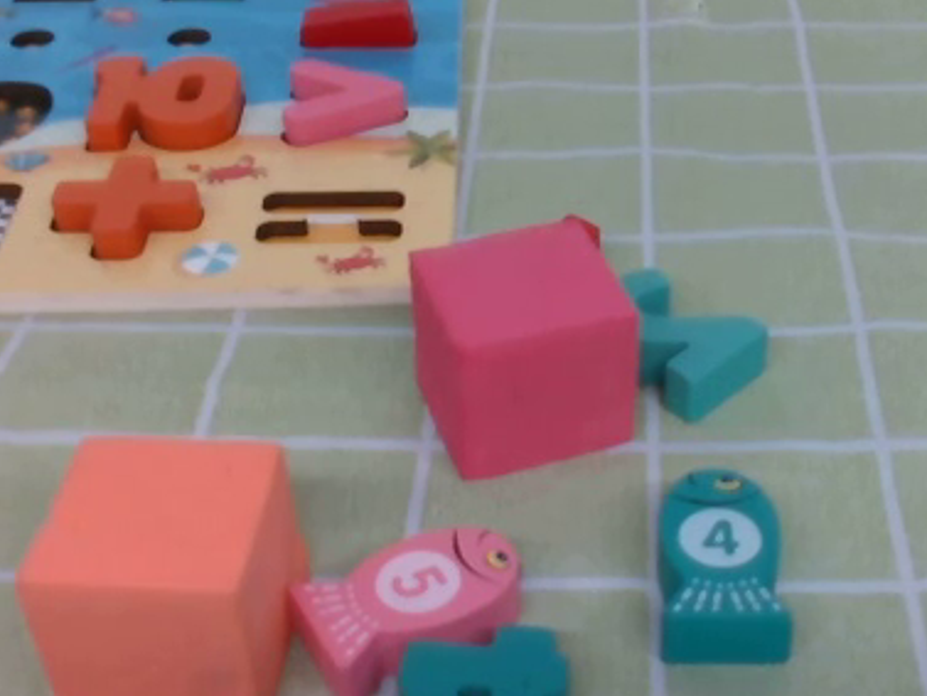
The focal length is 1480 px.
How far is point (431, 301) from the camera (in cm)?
29.4
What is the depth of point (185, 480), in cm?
25.4
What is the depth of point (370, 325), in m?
0.35
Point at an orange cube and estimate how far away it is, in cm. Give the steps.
Location: (165, 557)
Opposite edges: (21, 571), (286, 587)
Apparent span = √((286 − 21)² + (587 − 571)²) = 265 px
Actual span ≈ 4.3 cm
Depth = focal length × actual span ÷ apparent span = 1480 × 4.3 ÷ 265 = 24.0 cm
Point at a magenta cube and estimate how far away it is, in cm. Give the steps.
Location: (524, 318)
Opposite edges: (502, 235), (553, 460)
Apparent span = √((553 − 502)² + (460 − 235)²) = 231 px
Actual span ≈ 4.8 cm
Depth = focal length × actual span ÷ apparent span = 1480 × 4.8 ÷ 231 = 30.8 cm
